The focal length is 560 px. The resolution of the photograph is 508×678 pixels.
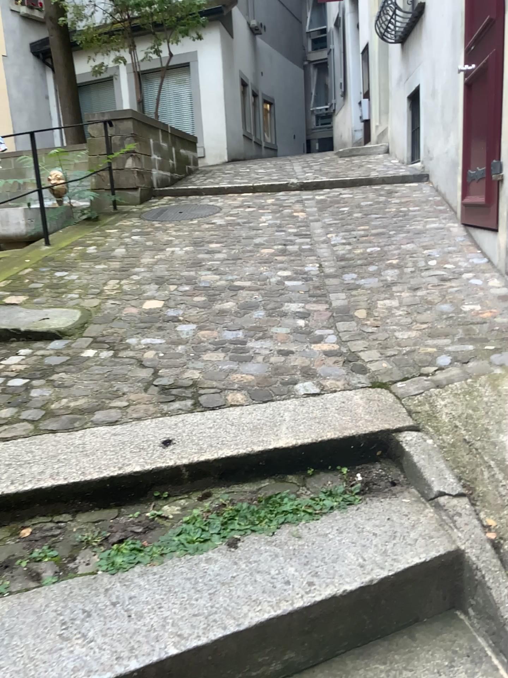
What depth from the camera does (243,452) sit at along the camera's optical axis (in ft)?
5.52

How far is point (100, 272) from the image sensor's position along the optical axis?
349 centimetres

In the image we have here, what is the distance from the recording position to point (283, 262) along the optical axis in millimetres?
3475

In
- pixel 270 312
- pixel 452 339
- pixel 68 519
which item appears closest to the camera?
pixel 68 519

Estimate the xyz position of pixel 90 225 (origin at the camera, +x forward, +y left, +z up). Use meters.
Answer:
(4.74, 1.37, 0.90)

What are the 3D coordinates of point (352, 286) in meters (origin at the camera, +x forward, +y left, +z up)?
(3.01, -0.53, 0.24)

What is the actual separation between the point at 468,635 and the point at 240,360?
1291 mm

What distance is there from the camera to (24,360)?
2.41 m

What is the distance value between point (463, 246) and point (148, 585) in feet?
9.23

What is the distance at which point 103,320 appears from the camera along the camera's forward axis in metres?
2.81

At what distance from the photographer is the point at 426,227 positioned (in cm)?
385

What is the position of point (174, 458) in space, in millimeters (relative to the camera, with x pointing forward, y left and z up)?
(1654, 230, -373)

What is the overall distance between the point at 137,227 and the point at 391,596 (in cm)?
374

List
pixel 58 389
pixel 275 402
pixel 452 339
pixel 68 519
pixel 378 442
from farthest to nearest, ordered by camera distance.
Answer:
pixel 452 339
pixel 58 389
pixel 275 402
pixel 378 442
pixel 68 519

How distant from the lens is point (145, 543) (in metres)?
1.41

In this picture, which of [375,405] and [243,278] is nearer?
[375,405]

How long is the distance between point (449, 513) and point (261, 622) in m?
0.58

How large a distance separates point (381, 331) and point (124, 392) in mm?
1136

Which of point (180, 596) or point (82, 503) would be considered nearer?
point (180, 596)

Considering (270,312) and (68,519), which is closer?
(68,519)

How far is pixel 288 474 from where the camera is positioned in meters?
1.71

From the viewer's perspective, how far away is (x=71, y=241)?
4.26 m

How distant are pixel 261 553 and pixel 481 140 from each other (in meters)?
2.96
